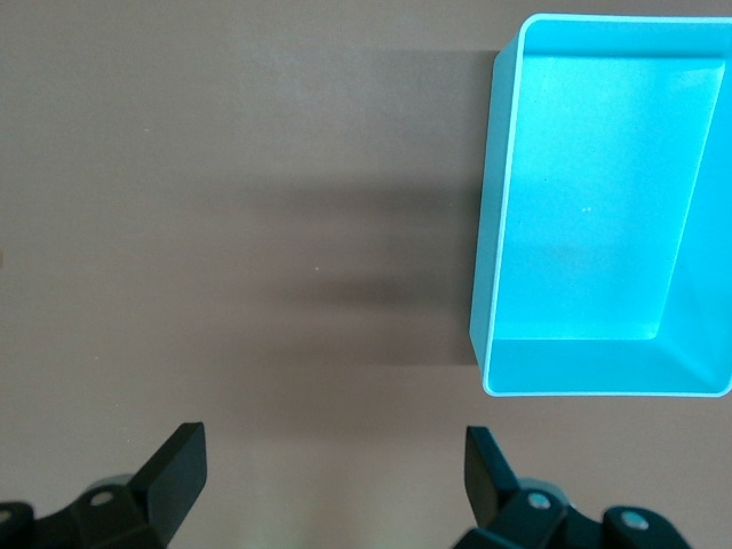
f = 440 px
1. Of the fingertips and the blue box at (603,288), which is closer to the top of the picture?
The blue box at (603,288).
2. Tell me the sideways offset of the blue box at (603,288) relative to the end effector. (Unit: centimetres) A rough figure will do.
Right 28 cm.
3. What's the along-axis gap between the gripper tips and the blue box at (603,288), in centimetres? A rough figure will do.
33 cm.
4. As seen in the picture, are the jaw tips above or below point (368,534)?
Above.
